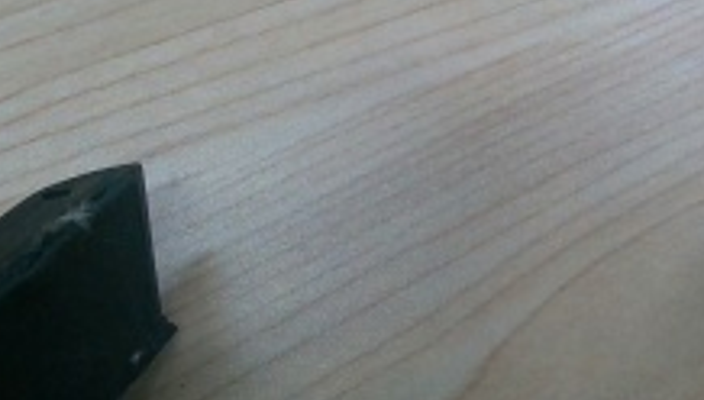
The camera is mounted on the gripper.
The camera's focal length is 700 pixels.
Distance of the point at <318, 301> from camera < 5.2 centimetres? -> No
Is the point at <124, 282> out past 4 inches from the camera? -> No
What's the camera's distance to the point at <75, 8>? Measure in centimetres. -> 12.5 centimetres
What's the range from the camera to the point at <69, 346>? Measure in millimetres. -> 74 millimetres
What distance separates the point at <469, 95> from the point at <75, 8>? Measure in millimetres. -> 70 millimetres
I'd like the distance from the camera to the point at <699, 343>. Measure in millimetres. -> 93 millimetres
